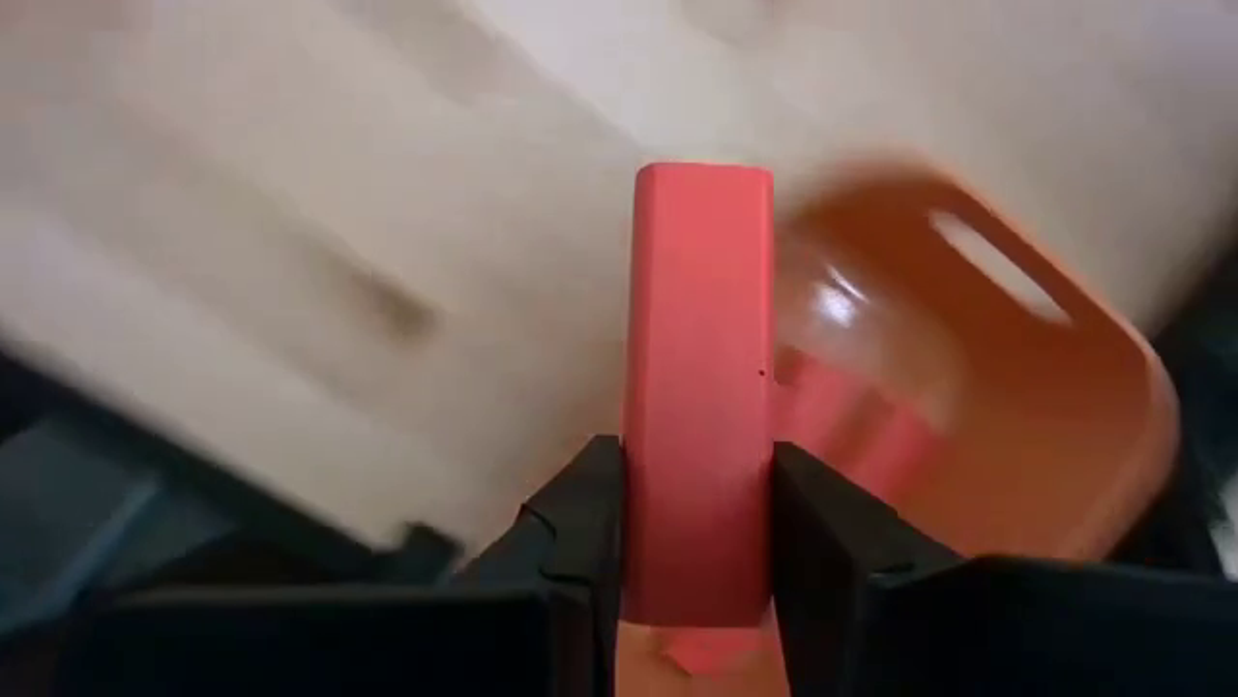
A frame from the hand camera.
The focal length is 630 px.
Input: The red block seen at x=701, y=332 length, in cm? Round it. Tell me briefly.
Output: Measured along its longest side, the red block seen at x=701, y=332 is about 8 cm.
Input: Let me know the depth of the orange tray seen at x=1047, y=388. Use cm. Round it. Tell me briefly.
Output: In this image, the depth of the orange tray seen at x=1047, y=388 is roughly 22 cm.
